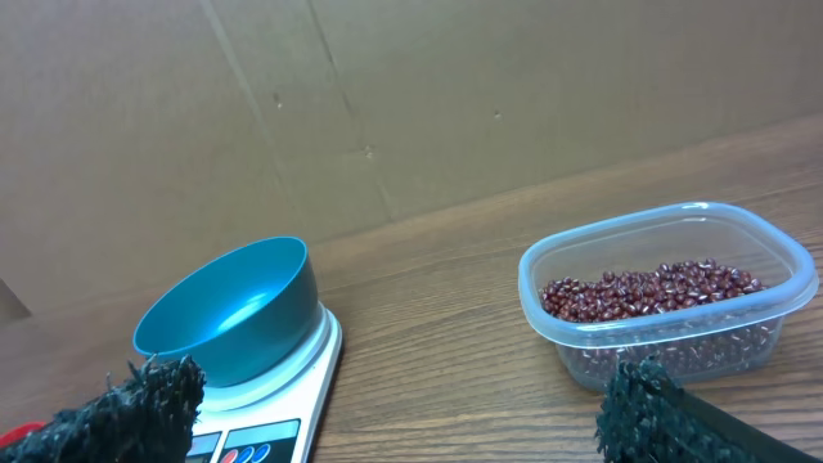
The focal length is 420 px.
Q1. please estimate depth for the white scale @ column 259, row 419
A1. around 33.7 centimetres

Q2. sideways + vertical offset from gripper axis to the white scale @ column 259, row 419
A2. left by 12.2 centimetres and down by 20.9 centimetres

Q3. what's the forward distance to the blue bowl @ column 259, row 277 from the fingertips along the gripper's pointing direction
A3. around 32.4 centimetres

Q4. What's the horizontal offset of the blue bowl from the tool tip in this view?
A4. left by 16.7 centimetres

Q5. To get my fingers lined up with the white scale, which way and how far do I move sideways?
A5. left by 12.2 centimetres

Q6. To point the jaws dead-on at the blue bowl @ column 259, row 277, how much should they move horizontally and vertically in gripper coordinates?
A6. left by 16.7 centimetres and down by 16.8 centimetres

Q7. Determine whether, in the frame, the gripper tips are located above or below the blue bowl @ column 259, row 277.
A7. below

